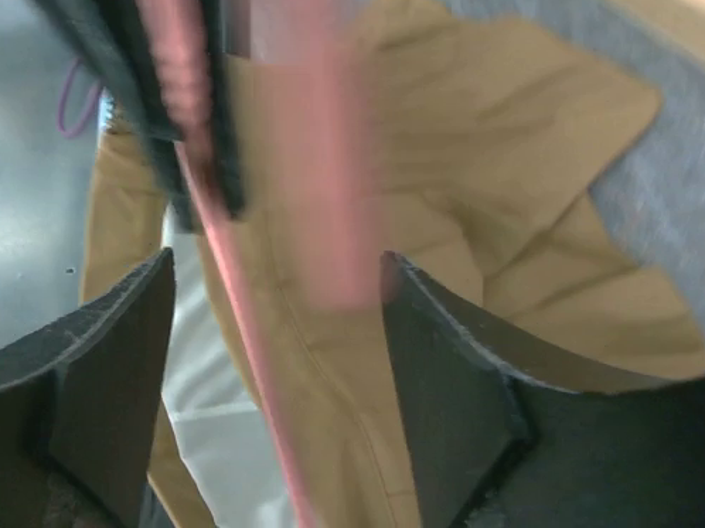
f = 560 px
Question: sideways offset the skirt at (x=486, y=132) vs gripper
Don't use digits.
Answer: seven inches to the right

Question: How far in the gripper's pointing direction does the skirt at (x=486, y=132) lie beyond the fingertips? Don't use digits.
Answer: ten inches

